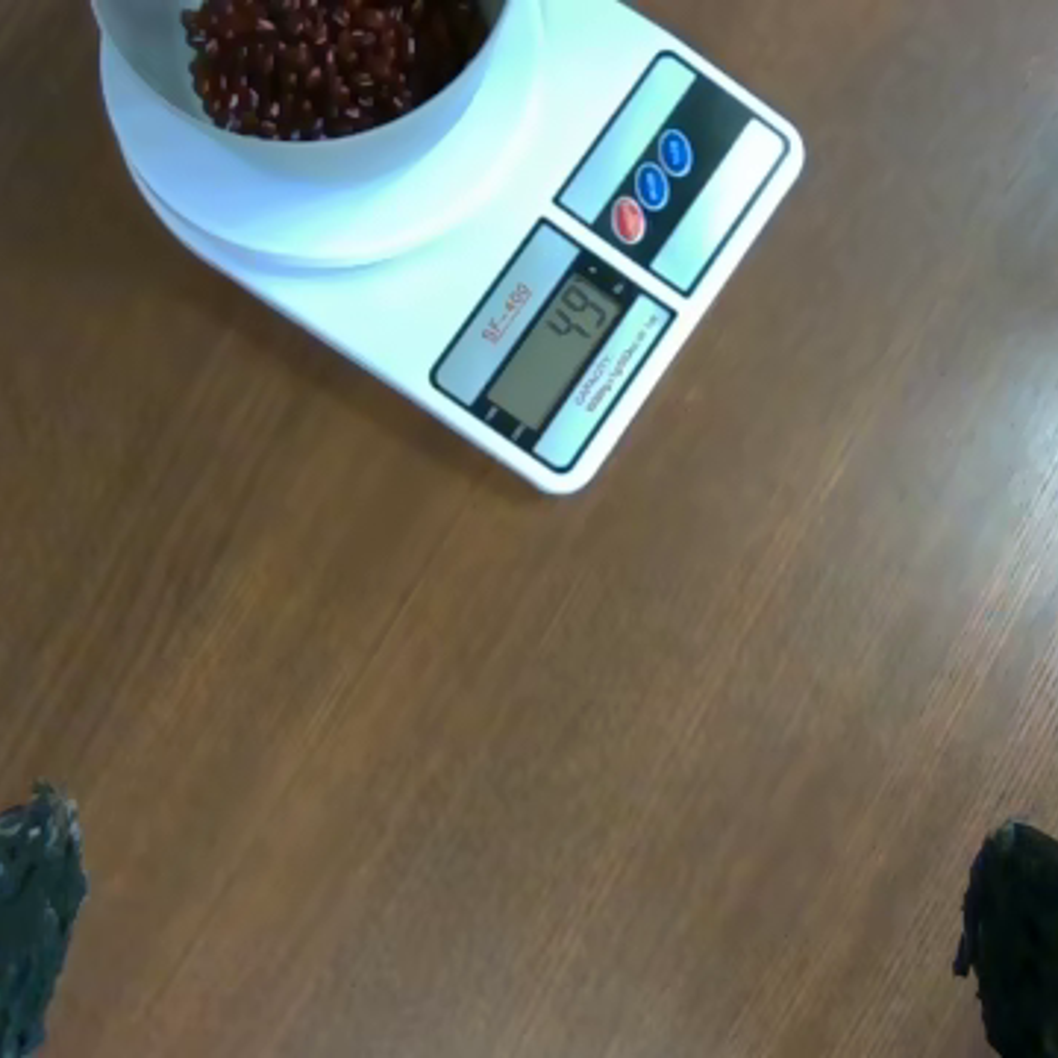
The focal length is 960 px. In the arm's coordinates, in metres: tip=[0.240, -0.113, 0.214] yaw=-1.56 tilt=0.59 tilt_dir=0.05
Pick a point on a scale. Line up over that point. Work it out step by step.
Scale: at (501, 263)
Spot straight below the gripper: (554, 723)
Gap right in the picture ≈ -0.018 m
Gap up in the picture ≈ 0.150 m
Picture right, in the arm's axes = (cos(yaw), sin(yaw)) = (cos(-1.56), sin(-1.56)) = (0.011, -1.000)
Picture up, in the arm's axes = (-sin(yaw), cos(yaw)) = (1.000, 0.011)
Move = gap right × picture right + gap up × picture up = -0.018 × (0.011, -1.000) + 0.150 × (1.000, 0.011) = (0.150, 0.020) m
Goal = tip + move = (0.240, -0.113) + (0.150, 0.020) = (0.390, -0.093) m
Distance to move = √(0.150² + 0.020²) = 0.151 m
Lined up to begin with (within 0.02 m)? 0.151 ≥ 0.02, so no
